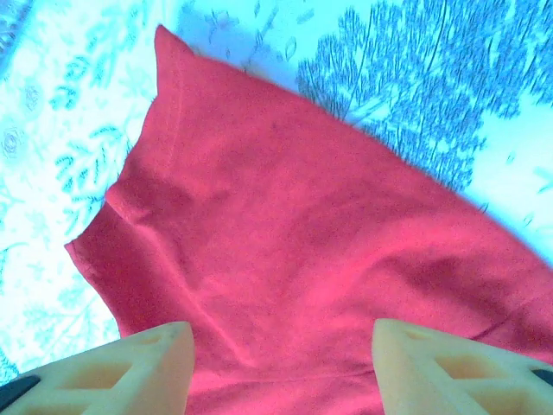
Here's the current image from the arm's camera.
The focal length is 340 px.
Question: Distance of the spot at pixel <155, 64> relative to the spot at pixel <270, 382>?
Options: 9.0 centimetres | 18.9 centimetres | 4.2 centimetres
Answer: 18.9 centimetres

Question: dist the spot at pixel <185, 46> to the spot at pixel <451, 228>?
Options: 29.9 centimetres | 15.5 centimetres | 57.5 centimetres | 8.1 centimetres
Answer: 15.5 centimetres

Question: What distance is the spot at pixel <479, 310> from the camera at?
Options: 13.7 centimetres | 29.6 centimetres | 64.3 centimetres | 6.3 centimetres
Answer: 13.7 centimetres

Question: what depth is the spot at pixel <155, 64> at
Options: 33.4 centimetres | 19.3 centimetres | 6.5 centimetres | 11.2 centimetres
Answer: 19.3 centimetres

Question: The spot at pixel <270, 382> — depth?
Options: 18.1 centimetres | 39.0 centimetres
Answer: 18.1 centimetres

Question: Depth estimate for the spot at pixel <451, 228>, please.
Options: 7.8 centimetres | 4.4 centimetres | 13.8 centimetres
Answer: 13.8 centimetres

